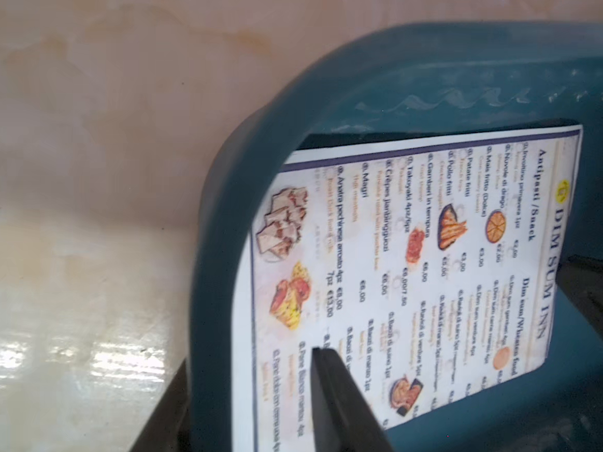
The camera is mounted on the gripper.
To grab the menu at 431,264, do I steer left or right? Format: JSON Answer: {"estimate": "right"}
What's the forward offset of the menu at 431,264 from the fingertips along the tool axis? Give it in millimetres. Format: JSON Answer: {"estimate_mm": 67}
